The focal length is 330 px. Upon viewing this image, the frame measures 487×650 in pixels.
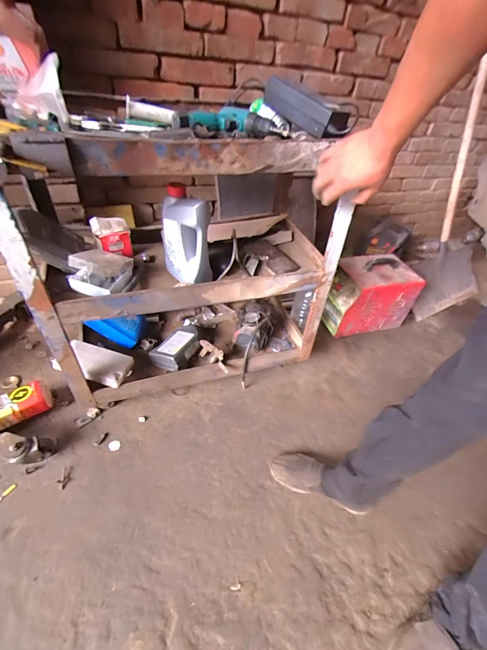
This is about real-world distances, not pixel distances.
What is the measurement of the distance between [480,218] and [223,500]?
2.296m

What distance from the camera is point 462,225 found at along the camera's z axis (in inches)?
84.88

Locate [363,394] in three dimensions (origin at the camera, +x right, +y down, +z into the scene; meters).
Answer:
(0.424, 0.246, 1.152)

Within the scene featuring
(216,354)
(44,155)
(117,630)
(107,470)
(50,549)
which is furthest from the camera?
(216,354)

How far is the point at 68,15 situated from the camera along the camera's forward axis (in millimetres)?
654

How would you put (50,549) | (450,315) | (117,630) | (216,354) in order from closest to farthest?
1. (117,630)
2. (50,549)
3. (216,354)
4. (450,315)

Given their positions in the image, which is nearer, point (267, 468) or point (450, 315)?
point (267, 468)

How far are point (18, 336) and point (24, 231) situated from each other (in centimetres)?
54.7

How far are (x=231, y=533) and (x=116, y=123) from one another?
919mm

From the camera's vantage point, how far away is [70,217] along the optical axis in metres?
0.894

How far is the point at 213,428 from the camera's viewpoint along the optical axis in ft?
3.184

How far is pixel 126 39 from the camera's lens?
2.517 ft

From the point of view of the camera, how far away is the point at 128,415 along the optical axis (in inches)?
37.51

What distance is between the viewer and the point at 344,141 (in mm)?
617

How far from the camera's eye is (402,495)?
913 millimetres

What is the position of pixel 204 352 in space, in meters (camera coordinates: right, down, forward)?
(-0.121, 0.085, 1.022)

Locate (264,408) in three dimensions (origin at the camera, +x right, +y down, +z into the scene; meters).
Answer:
(0.067, 0.265, 1.036)

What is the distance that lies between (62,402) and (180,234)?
595 mm

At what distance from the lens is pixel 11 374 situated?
942 mm

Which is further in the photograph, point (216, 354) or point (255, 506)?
point (216, 354)

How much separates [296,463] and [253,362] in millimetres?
316

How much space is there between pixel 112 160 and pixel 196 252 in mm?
283
